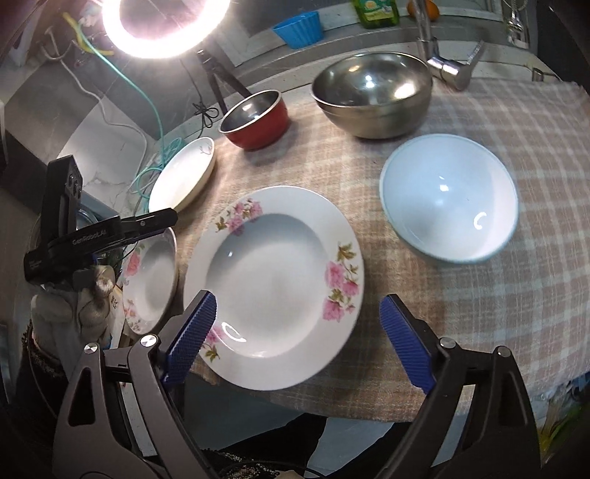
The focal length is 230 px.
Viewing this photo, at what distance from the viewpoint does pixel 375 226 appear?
20.2cm

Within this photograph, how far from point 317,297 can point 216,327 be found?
11.2cm

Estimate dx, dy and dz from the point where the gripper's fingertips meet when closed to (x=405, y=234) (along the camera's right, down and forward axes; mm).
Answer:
(70, -35, 8)

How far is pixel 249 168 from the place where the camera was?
1.050 feet

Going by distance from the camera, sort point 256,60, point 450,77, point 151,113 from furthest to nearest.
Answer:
point 151,113 > point 256,60 > point 450,77

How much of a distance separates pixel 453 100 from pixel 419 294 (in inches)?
10.52

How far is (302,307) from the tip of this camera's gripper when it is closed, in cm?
7.0

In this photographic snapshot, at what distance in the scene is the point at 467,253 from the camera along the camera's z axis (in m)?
0.14

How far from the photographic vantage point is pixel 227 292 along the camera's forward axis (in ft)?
0.76

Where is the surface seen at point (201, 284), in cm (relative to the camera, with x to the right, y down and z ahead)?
(-10.6, 5.8, 23.5)

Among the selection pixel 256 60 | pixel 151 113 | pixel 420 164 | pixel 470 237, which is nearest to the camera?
pixel 470 237

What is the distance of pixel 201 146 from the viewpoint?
40.4cm

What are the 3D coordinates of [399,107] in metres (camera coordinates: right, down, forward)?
(0.095, -0.114, 0.169)

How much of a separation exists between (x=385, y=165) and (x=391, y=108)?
0.06 metres

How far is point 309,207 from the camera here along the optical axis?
0.21 metres

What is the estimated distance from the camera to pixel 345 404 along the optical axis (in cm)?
14.7

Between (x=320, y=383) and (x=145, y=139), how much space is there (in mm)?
815

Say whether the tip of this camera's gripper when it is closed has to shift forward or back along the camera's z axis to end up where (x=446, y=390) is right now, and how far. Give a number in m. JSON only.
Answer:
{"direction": "back", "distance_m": 0.085}

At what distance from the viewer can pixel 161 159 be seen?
52.6 cm

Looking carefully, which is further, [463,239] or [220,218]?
[220,218]

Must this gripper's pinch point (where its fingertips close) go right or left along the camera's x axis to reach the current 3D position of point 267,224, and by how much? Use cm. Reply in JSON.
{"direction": "left", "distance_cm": 3.1}

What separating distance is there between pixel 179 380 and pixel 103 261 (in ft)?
2.33

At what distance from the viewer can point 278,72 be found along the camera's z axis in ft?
1.40

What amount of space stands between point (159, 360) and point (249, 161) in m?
0.31

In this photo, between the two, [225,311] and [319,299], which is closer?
[319,299]

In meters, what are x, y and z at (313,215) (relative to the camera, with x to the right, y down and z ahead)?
(0.016, -0.016, 0.208)

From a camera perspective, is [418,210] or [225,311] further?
[225,311]
